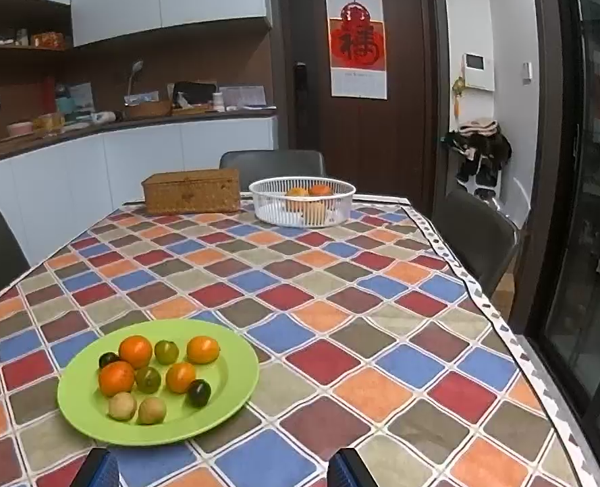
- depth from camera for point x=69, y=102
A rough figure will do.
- 2.2 m.
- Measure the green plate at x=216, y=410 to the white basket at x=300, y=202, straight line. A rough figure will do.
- 0.6 m.
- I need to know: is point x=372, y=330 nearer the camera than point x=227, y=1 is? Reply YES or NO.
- YES.
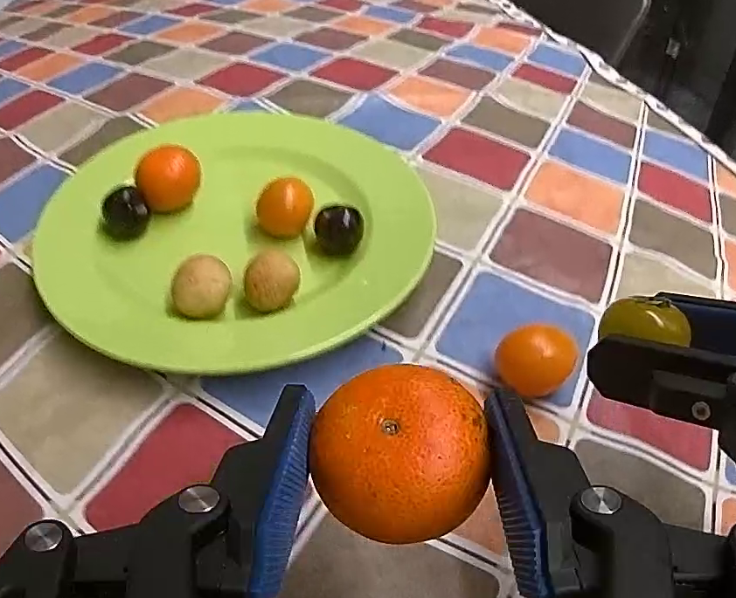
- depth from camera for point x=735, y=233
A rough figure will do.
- 0.3 m.
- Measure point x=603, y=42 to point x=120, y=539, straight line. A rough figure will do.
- 0.7 m.
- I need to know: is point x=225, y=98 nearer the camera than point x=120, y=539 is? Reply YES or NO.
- NO.
